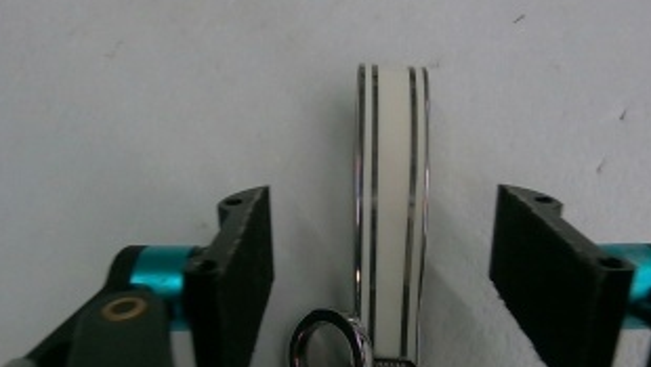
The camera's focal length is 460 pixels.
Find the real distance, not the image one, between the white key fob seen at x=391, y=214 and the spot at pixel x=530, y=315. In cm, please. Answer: Approximately 3.6 centimeters.
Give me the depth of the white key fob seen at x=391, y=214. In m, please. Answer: Depth: 0.104 meters.
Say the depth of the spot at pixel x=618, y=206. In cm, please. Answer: The spot at pixel x=618, y=206 sits about 12.0 centimeters away.
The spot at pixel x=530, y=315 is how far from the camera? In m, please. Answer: Close to 0.081 meters.
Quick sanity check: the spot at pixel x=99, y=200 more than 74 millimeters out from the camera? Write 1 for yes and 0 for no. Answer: 1
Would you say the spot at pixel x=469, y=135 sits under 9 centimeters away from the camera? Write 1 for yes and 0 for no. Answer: 0
